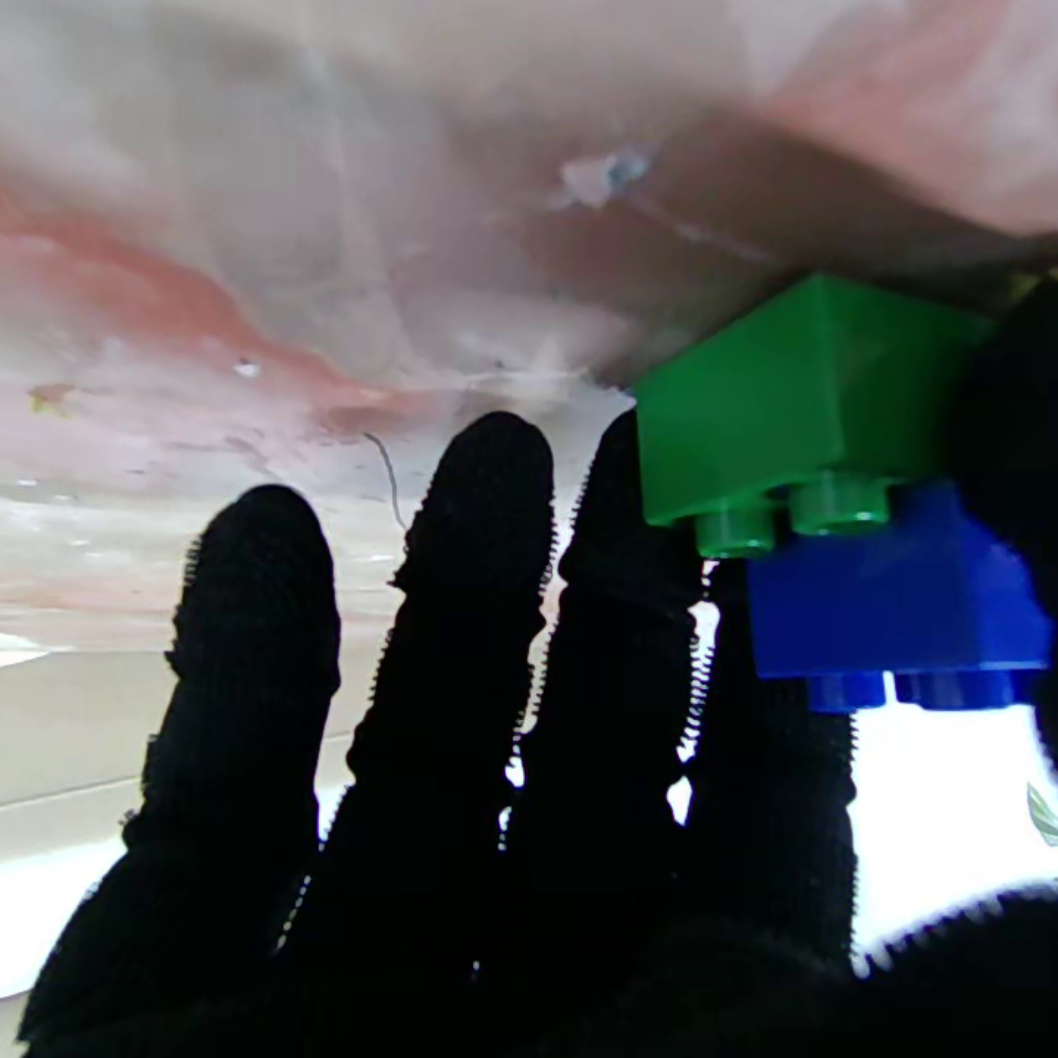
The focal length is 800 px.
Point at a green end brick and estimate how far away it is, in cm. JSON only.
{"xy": [789, 416], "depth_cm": 7.8}
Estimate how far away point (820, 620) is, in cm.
8.8
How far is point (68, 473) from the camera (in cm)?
12.8
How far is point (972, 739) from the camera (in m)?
0.709
